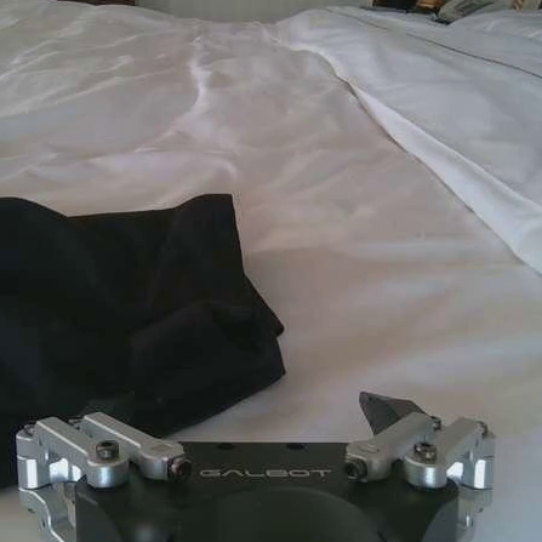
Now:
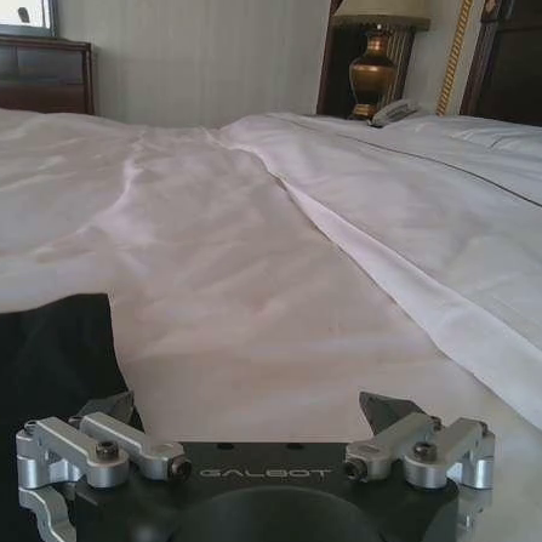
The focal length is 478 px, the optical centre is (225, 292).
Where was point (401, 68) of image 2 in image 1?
out of view
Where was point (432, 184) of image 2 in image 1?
[514, 95]
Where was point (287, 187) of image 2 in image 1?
[358, 93]
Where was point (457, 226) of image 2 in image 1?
[539, 140]
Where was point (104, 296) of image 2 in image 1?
[229, 196]
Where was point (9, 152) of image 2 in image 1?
[77, 50]
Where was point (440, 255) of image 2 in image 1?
[522, 168]
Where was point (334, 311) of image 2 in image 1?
[417, 217]
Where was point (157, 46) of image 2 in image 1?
out of view
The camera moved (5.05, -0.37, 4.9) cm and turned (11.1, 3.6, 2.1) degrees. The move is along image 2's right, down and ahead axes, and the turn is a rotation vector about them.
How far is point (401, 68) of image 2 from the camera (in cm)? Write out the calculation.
Same point in image 1: out of view, so can't triangulate
Depth ≈ 226.0 cm
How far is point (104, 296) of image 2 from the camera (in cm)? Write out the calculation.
Same point in image 1: (229, 196)
Lens distortion: small
With the camera's turn undone = (229, 196) rotated by (-11.1, -3.6, -2.1) degrees = (197, 290)
Shift in x = 197 − 104 = 93 px
Pixels from centre = 197 − 225 = -28 px
Depth = (focal length × move right − pixels from centre × move ahead) ÷ shift = (478 × 5.05 − (-28) × 4.9) ÷ 93 = (2413.9 − (-137.2)) ÷ 93 = 2551.1 ÷ 93 = 27.4 cm
